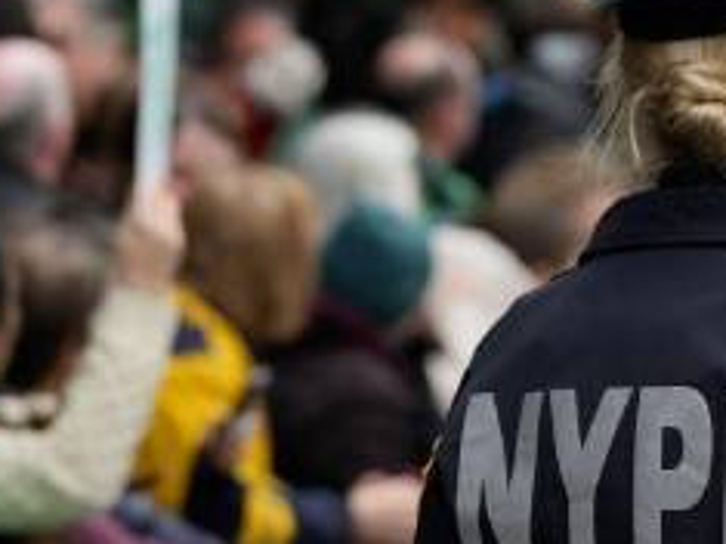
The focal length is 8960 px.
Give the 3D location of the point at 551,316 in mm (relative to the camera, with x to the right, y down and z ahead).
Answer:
(185, 44, 8781)

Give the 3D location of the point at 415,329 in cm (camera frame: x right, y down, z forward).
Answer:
(10, 11, 1727)

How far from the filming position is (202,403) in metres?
15.3

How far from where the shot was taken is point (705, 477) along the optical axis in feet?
27.7

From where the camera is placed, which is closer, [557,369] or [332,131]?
[557,369]

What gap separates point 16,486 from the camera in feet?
43.6

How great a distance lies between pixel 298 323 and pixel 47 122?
1229 millimetres

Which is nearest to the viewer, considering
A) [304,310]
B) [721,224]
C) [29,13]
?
[721,224]

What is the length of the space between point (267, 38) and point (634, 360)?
13674 millimetres

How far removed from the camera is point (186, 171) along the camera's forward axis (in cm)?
1923

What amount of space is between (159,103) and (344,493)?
7.29ft

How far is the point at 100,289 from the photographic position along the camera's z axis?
14523mm

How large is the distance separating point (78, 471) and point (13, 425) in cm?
37

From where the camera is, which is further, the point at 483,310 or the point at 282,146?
the point at 282,146

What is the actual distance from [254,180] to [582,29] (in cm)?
1289

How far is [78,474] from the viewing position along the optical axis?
13.4 m

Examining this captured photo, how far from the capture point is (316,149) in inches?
779

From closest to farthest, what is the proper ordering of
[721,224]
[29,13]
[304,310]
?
[721,224] → [304,310] → [29,13]

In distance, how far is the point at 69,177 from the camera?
19.9 metres

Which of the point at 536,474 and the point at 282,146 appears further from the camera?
the point at 282,146

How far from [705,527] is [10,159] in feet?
28.5

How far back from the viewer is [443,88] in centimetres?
2177

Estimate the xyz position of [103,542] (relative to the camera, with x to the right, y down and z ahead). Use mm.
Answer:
(-408, 425, 14070)
